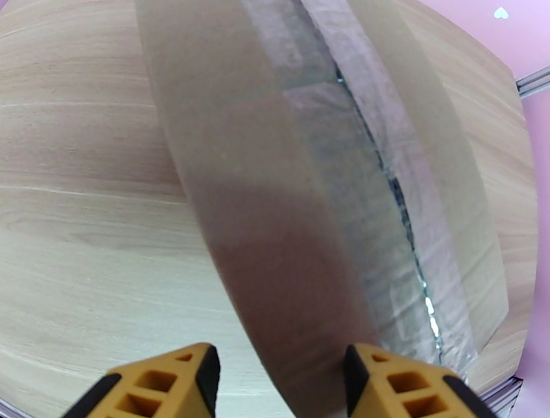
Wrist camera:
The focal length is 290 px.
The express box near 276,206 lies at a distance from the surface at 296,251 of about 1.6 cm.
The photo places the express box near 276,206 at a depth of 9.6 cm.
The surface at 122,193 has a depth from the camera of 22.4 cm.
The depth of the surface at 457,80 is 35.8 cm.
